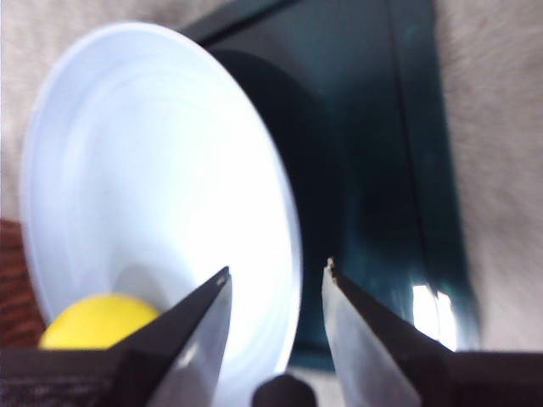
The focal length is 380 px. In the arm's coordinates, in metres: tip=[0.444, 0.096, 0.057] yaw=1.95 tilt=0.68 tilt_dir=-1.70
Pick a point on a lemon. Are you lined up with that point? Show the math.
Lemon: at (95, 322)
Spot straight below the gripper: (300, 285)
Offset right in the image ≈ -0.099 m
Offset up in the image ≈ -0.030 m
Image right, in the arm's axes = (cos(yaw), sin(yaw)) = (cos(1.95), sin(1.95)) = (-0.370, 0.929)
Image up, in the arm's axes = (-sin(yaw), cos(yaw)) = (-0.929, -0.370)
Move = offset right × image right + offset up × image up = -0.099 × (-0.370, 0.929) + (-0.030) × (-0.929, -0.370) = (0.065, -0.081) m
New position = tip + move = (0.444, 0.096) + (0.065, -0.081) = (0.509, 0.015) m
Length of the move = √(0.065² + (-0.081)²) = 0.104 m
Lined up (within 0.02 m)? 0.104 ≥ 0.02, so no
